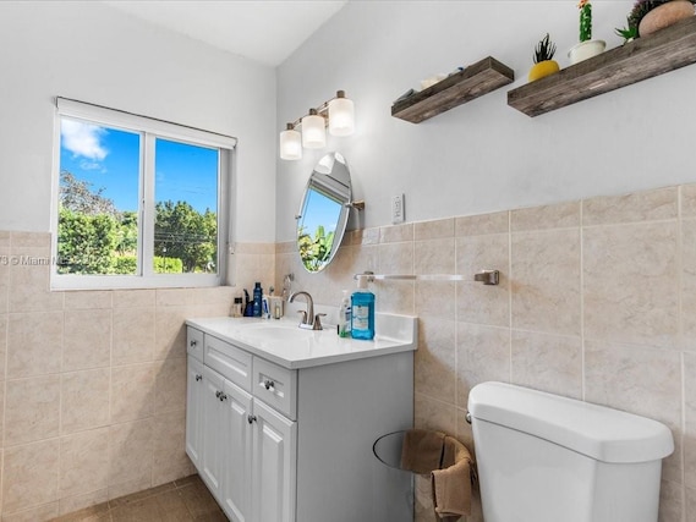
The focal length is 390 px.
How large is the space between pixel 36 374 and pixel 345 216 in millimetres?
1575

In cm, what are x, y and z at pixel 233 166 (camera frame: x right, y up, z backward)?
(-70, 57, -237)

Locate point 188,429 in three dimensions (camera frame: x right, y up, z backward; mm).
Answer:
(-844, -896, -2064)

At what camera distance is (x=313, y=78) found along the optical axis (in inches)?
85.4

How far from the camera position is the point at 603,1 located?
1.05m

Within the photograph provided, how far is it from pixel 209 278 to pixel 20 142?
108 centimetres

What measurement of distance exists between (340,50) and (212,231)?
49.2 inches

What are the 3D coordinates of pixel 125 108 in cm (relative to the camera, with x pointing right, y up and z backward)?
(-115, 79, -200)

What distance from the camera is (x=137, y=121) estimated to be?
2.04m

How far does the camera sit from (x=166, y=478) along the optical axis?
2.06 meters

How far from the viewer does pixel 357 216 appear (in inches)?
71.2

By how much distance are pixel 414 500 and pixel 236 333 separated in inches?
38.2

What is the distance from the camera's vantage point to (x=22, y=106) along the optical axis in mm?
1738

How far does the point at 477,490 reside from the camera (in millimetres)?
1257

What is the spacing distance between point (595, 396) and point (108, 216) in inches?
87.6

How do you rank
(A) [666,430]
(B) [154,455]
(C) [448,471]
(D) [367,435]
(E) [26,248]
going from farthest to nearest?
(B) [154,455] → (E) [26,248] → (D) [367,435] → (C) [448,471] → (A) [666,430]

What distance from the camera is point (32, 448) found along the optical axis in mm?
1737

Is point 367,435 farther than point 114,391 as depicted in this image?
No

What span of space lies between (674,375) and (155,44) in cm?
258

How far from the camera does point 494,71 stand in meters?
1.19

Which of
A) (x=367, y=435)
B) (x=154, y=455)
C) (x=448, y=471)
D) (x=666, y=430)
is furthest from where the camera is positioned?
(x=154, y=455)

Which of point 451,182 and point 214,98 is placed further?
point 214,98

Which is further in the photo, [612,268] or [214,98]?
[214,98]
